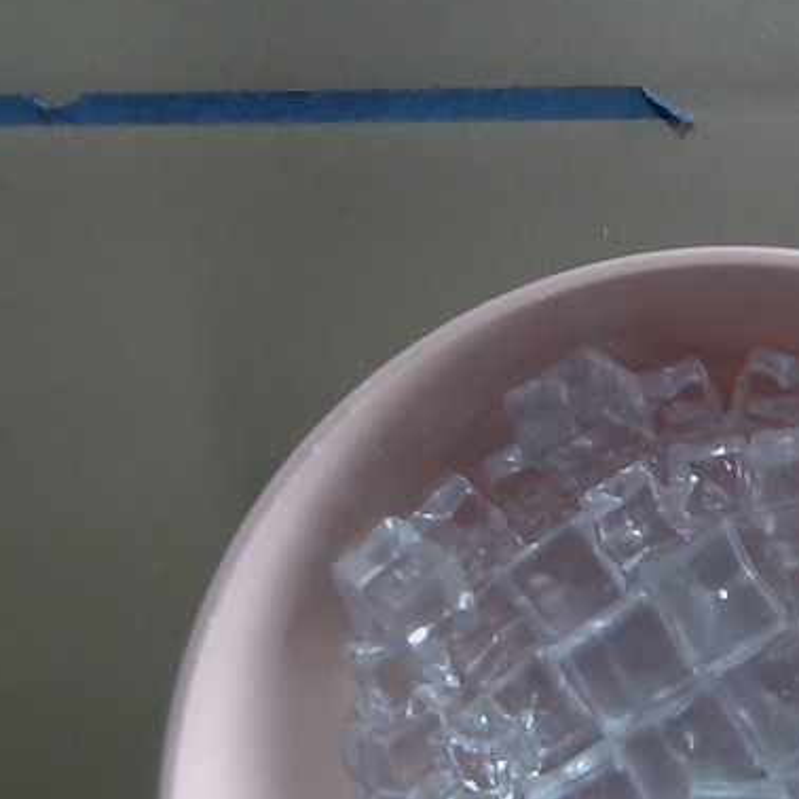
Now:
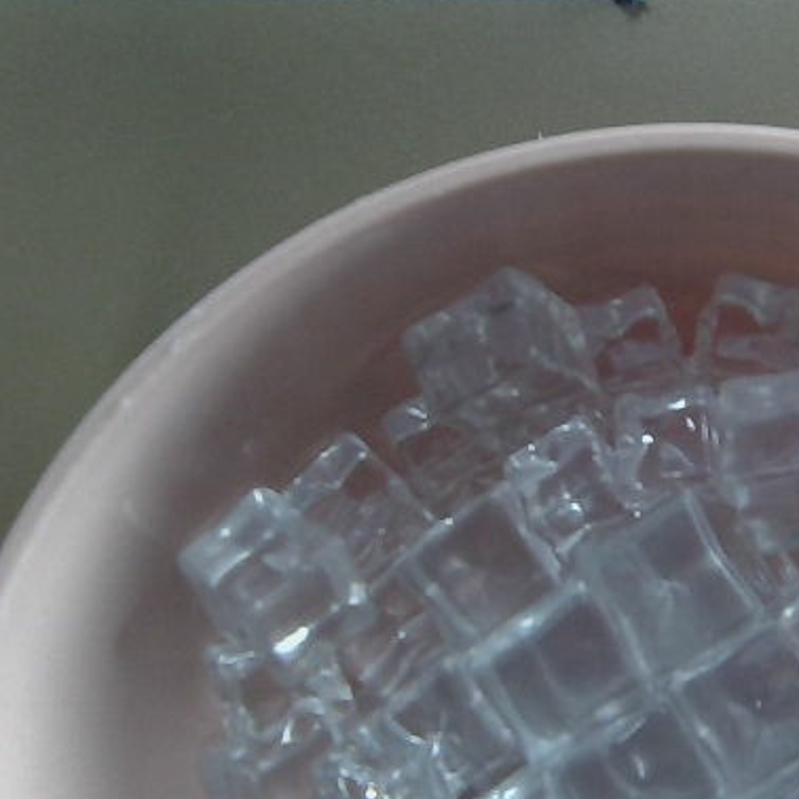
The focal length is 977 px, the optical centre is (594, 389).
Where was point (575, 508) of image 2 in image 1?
[637, 533]
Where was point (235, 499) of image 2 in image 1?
[371, 526]
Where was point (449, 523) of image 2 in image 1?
[535, 546]
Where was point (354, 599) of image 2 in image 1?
[462, 605]
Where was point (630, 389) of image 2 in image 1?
[681, 439]
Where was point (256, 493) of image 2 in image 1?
[387, 521]
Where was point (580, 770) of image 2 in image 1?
[641, 740]
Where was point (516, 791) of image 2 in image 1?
[588, 761]
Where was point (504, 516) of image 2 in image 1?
[581, 539]
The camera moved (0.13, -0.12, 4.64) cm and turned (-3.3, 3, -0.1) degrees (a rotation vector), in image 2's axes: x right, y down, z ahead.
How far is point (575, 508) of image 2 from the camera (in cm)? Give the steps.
In image 1: (637, 533)
Lens distortion: small
Without the rotation = (637, 533) rotated by (3.3, -3, 0.1) degrees = (585, 476)
Shift in y = 476 - 508 = -32 px
Pixels from centre = 476 - 389 = 87 px
Depth = (focal length × move down - pixels from centre × move ahead) / shift = (977 × (-0.12) - 87 × 4.64) / (-32) = (-117.24 - 403.68) / (-32) = -520.92 / (-32) = 16.3 cm
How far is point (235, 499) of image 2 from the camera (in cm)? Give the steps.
In image 1: (371, 526)
Lens distortion: small
Without the rotation = (371, 526) rotated by (3.3, -3, 0.1) degrees = (318, 470)
Shift in x = 318 - 235 = 83 px
Pixels from centre = 318 - 594 = -276 px
Depth = (focal length × move right - pixels from centre × move ahead) / shift = (977 × 0.13 - (-276) × 4.64) / 83 = (127.01 - (-1280.64)) / 83 = 1407.65 / 83 = 17.0 cm
